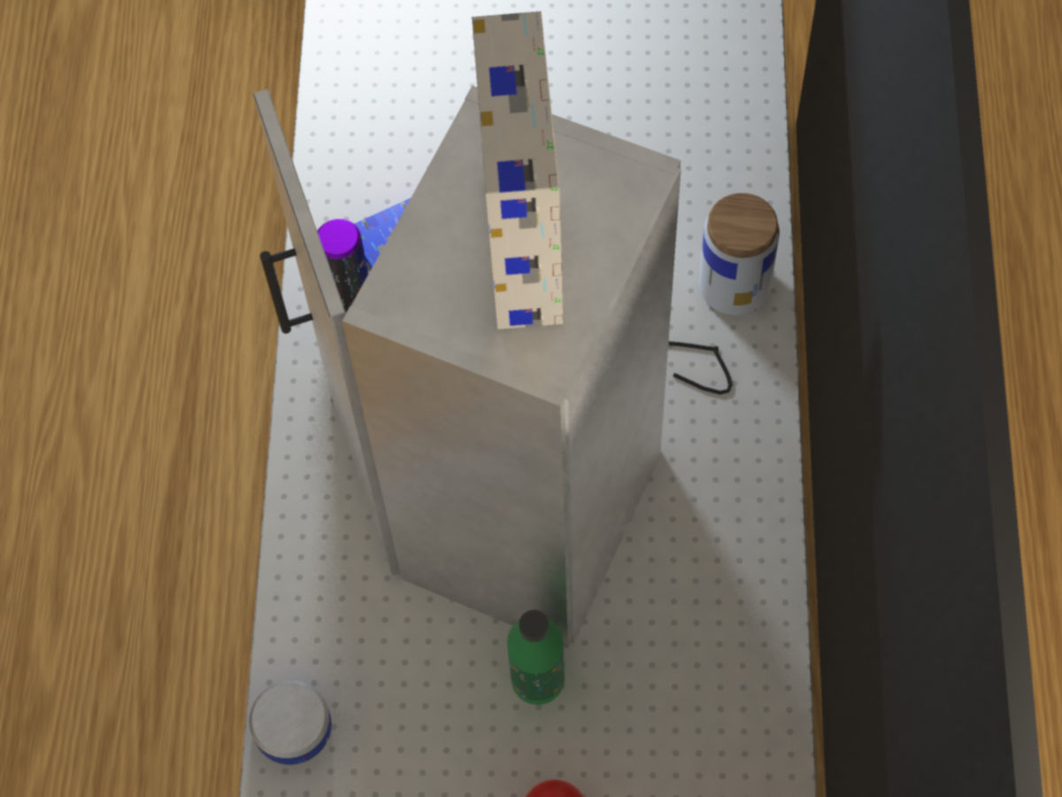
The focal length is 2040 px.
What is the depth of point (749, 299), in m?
2.360
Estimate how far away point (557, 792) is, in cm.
208.7
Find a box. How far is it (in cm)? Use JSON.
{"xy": [519, 168], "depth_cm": 152.8}
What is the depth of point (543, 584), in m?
2.075
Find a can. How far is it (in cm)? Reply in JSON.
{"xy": [290, 723], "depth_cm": 215.5}
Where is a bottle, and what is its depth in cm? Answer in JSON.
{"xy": [536, 658], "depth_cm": 207.5}
